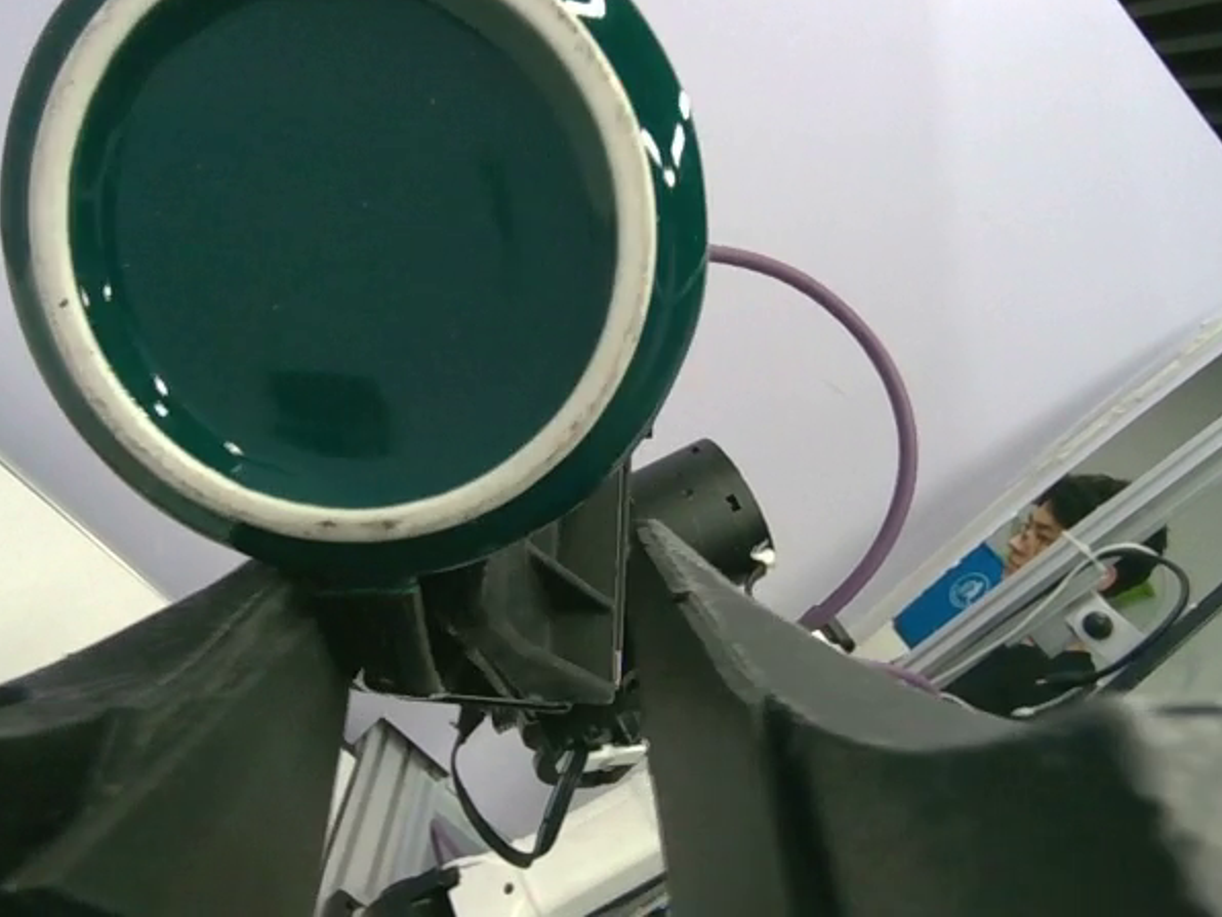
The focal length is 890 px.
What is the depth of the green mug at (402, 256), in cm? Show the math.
Physical size ≈ 7.4 cm
Edge pixels: (7, 256), (704, 256)
Size in pixels = 704 − 7 = 697 px
Depth = focal length × physical size ÷ size in pixels = 890 × 7.4 ÷ 697 = 9.4 cm
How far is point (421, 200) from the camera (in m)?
0.095
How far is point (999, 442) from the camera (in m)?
0.856
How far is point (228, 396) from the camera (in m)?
0.100
